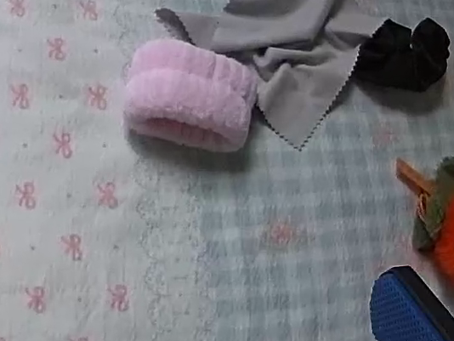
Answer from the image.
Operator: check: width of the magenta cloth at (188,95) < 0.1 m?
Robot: Yep
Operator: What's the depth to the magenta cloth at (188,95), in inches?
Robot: 11.3 in
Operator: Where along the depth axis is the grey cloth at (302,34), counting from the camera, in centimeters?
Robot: 34.8 cm
